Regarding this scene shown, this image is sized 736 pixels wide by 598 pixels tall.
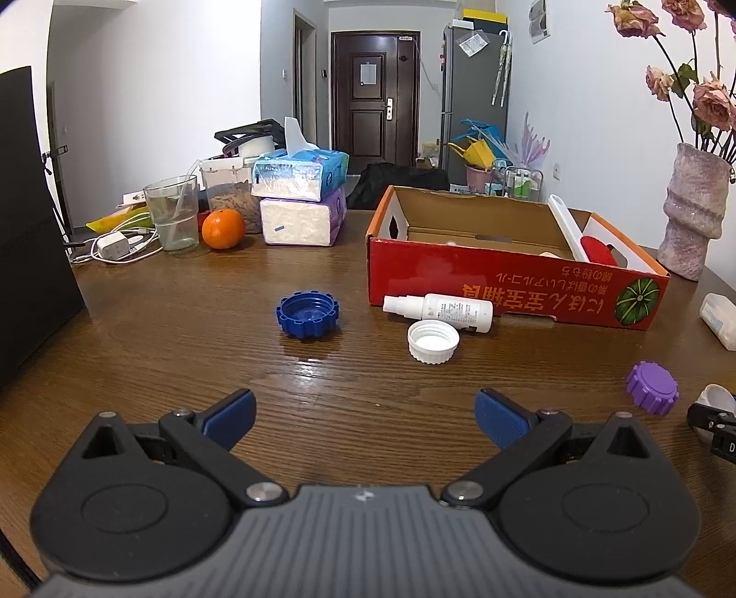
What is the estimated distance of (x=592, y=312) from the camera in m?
0.297

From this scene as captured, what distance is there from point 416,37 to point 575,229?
4585 mm

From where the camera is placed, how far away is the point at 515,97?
2.168 m

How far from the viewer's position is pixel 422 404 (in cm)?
23.0

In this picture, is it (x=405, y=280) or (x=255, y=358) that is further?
(x=405, y=280)

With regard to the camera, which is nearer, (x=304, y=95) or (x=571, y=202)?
(x=571, y=202)

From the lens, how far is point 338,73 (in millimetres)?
3838

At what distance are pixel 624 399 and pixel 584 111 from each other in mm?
1613

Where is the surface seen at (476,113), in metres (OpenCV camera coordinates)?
(0.940, -1.655, 2.504)

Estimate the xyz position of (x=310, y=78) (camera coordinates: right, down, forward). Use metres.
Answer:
(-0.649, -2.640, 3.319)

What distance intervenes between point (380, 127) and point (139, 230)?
14.263 feet

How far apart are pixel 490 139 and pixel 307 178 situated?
224.0cm

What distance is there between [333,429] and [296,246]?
314 mm

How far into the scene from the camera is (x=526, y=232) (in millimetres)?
484

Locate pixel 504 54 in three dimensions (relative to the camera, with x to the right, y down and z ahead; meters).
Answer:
(1.161, -2.121, 2.135)

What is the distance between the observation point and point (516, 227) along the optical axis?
0.482 meters

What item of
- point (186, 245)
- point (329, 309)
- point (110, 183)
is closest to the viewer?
point (329, 309)

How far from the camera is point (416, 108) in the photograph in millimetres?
3983

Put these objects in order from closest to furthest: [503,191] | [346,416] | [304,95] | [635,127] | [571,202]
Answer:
[346,416]
[635,127]
[571,202]
[503,191]
[304,95]

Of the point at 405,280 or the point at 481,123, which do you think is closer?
the point at 405,280

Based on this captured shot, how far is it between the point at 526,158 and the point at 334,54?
3248mm

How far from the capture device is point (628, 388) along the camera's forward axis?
0.733 feet

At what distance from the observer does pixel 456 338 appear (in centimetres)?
26.8
